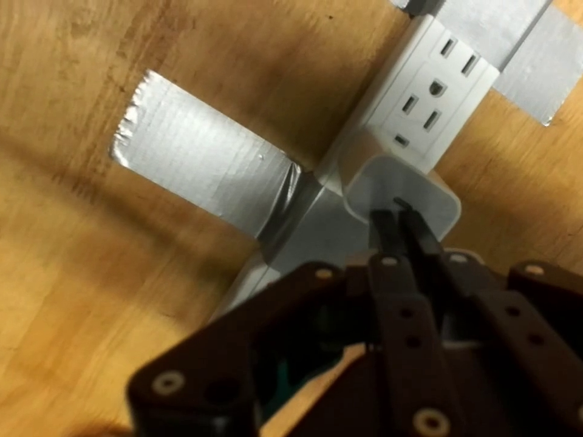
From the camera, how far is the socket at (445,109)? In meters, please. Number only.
0.201
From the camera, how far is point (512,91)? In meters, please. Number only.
0.227
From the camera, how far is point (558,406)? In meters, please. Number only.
0.066
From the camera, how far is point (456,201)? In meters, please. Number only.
0.163
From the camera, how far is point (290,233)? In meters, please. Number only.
0.216
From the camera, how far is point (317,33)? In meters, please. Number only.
0.216
